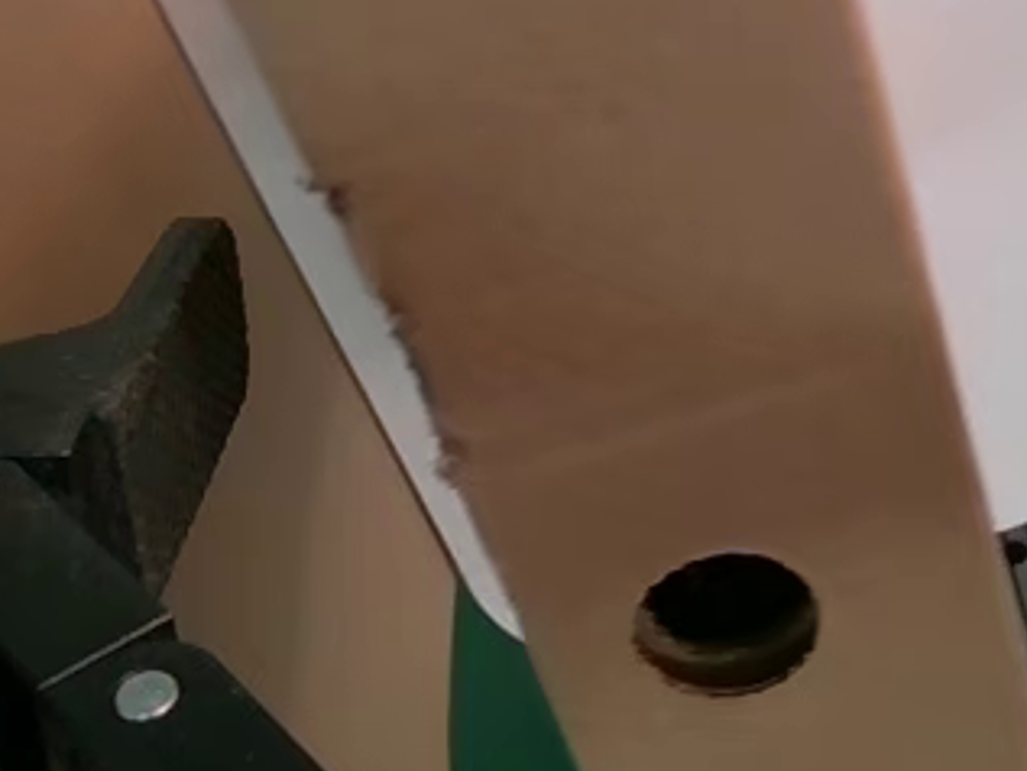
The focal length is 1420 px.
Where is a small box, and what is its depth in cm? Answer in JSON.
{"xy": [623, 215], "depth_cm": 12.6}
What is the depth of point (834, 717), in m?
0.16
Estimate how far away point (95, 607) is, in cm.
9.4
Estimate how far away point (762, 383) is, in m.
0.14
